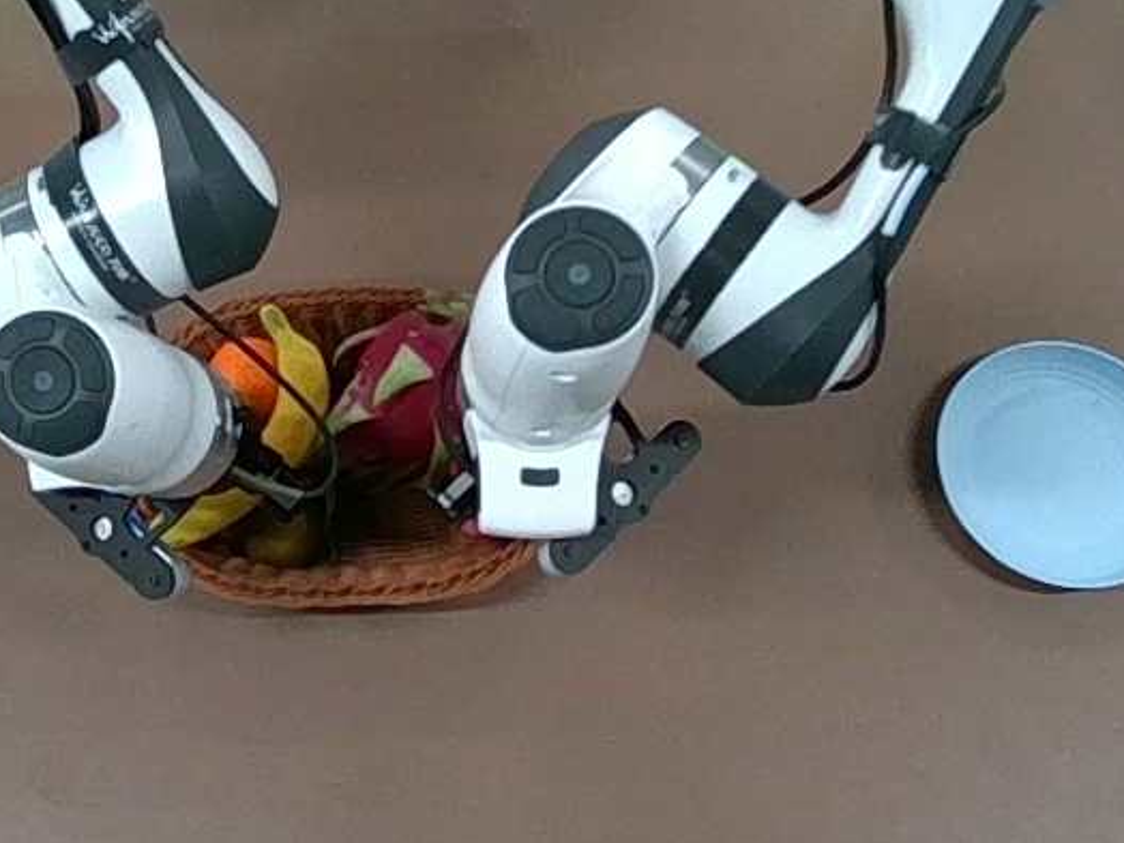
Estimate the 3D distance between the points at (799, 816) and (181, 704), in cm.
46.0
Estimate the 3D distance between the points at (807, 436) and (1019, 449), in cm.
16.4
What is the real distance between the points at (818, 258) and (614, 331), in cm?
12.1
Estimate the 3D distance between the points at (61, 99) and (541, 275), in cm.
73.1
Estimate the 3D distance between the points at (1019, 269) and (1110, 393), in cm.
12.5
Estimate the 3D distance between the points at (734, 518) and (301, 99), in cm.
51.6
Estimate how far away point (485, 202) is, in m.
1.20
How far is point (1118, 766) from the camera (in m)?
1.03
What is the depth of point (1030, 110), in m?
1.22
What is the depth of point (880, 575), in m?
1.08
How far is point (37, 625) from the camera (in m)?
1.08
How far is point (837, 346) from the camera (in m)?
0.69
